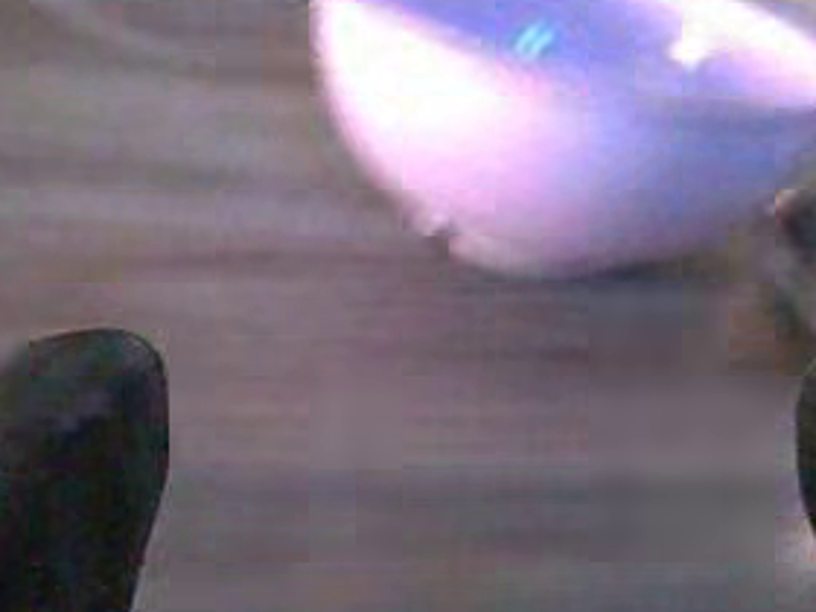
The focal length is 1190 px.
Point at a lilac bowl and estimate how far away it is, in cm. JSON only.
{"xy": [572, 109], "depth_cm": 27.0}
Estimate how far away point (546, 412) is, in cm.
26.4
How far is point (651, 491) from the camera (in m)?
0.25
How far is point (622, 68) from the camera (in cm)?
36.4
